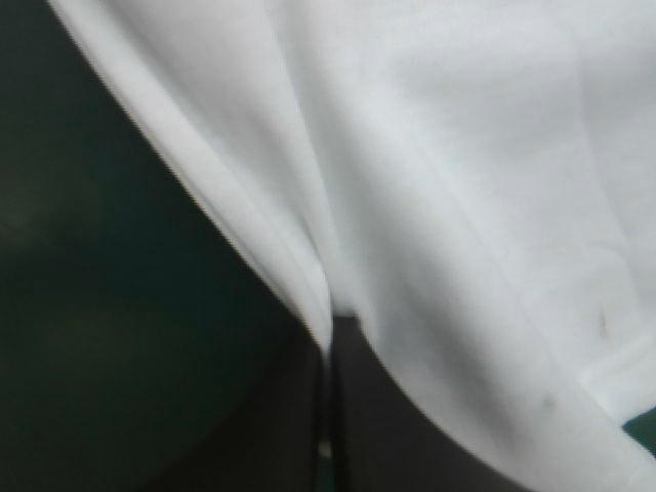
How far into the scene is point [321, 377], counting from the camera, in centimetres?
approximately 10.2 centimetres
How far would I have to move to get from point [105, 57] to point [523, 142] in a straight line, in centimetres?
approximately 9.2 centimetres
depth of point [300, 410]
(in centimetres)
approximately 7.8 centimetres
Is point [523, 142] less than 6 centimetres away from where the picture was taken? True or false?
false
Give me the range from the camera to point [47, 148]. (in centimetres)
approximately 10.1 centimetres
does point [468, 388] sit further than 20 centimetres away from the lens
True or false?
false
